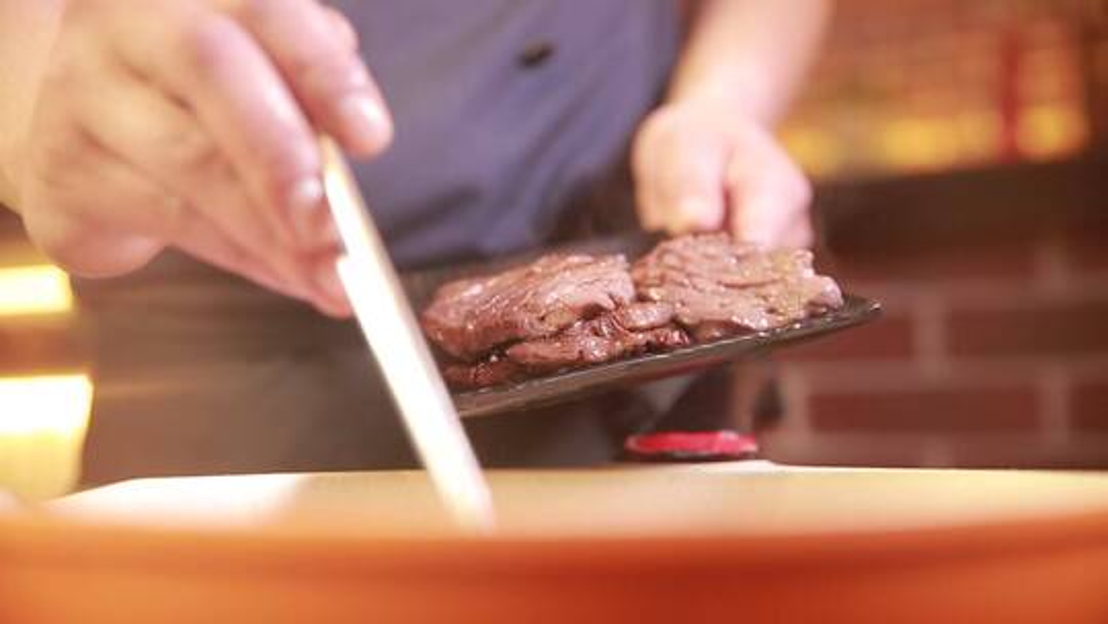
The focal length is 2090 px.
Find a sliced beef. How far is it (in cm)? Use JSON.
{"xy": [526, 302], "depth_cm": 93.5}
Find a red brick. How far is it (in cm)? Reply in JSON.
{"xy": [926, 411], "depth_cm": 206.8}
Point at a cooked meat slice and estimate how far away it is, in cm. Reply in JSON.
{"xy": [733, 286], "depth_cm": 94.2}
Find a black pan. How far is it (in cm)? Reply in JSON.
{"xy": [632, 366], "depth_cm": 86.8}
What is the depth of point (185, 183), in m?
0.76
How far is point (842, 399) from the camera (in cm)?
211.7
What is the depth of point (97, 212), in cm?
77.1
